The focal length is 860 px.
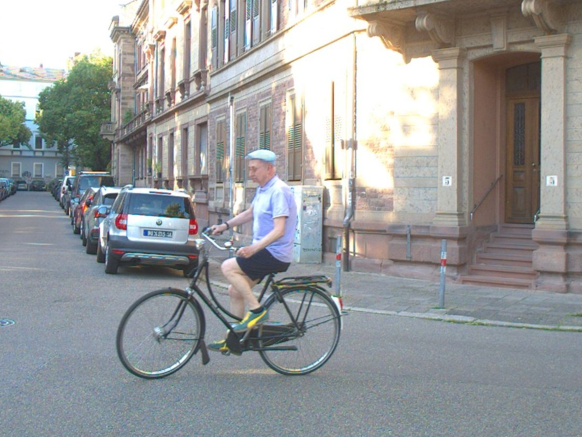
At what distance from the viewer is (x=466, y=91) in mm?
15542

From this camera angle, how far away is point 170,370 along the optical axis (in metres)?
6.81

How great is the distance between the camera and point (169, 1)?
40321 millimetres

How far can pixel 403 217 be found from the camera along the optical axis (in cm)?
1637

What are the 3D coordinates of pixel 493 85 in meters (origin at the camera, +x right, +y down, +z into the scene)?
(3.78, -2.37, 16.22)

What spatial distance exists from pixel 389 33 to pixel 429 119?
5.50ft

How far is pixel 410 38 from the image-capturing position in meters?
16.2

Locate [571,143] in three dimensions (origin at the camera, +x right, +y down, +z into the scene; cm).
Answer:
(454, -117, 1416)

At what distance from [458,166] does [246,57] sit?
1202cm

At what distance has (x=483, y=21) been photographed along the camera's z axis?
15.2 metres

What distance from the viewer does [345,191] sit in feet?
58.9

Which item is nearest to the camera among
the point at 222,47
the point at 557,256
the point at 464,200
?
the point at 557,256

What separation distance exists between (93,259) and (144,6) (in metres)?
38.1

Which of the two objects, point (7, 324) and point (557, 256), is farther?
point (557, 256)

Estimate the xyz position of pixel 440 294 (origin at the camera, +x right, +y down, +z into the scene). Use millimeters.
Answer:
(2345, 1149, 13749)

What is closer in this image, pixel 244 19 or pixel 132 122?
pixel 244 19

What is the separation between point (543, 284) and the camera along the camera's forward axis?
1444 cm

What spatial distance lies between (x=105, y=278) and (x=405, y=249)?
558cm

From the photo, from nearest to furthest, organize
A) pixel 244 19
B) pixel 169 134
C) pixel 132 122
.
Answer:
pixel 244 19 → pixel 169 134 → pixel 132 122

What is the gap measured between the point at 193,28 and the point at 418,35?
65.3ft

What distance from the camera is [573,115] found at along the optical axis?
1420cm

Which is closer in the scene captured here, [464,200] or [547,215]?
[547,215]

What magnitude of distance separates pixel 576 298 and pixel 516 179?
11.6 feet
